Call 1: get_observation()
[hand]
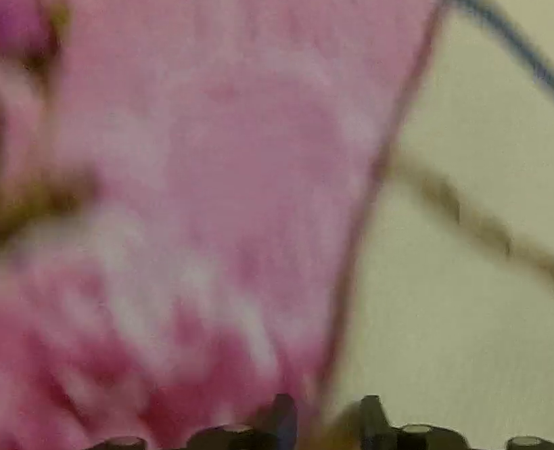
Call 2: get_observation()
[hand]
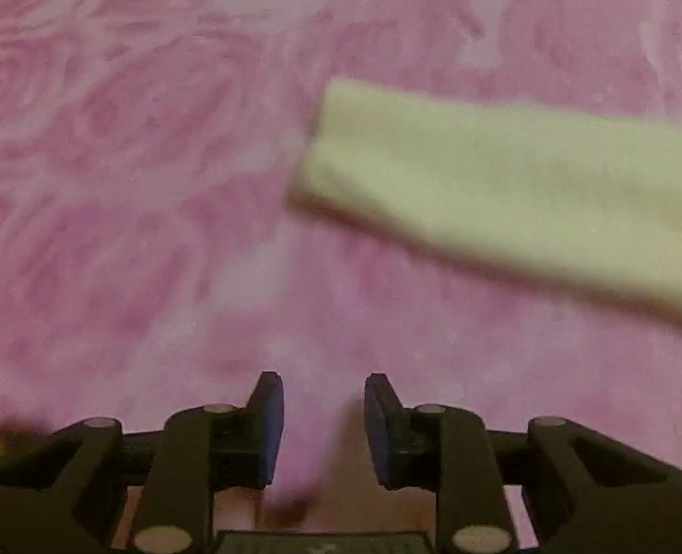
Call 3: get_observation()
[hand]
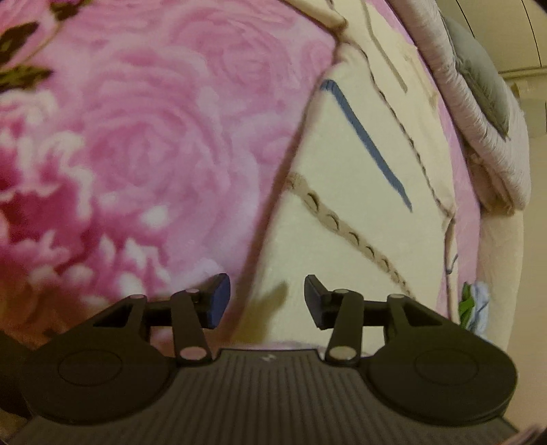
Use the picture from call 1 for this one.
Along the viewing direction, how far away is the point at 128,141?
About 148 mm
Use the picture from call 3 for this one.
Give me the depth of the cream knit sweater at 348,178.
About 208 mm
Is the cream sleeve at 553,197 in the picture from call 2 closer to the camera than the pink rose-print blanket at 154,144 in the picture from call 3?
No
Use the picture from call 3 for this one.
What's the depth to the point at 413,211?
About 319 mm
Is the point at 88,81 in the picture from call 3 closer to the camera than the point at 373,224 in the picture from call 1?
Yes
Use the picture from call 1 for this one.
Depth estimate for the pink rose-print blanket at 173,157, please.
About 152 mm
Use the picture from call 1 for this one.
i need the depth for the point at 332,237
About 165 mm
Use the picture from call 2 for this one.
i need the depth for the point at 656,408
About 150 mm
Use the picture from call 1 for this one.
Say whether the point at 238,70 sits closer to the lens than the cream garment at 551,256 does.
Yes
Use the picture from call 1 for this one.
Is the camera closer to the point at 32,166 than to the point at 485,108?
Yes
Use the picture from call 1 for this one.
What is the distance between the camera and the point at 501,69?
About 211 mm
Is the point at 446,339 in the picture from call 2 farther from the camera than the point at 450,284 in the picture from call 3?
No
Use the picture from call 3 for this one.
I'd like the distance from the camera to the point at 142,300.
About 85 mm
